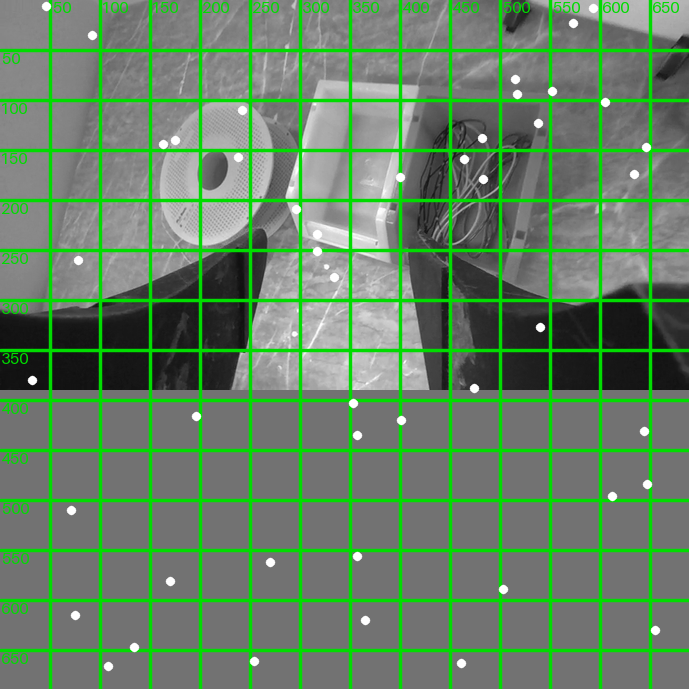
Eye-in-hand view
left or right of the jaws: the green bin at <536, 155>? right
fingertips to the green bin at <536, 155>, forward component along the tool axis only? 133 mm
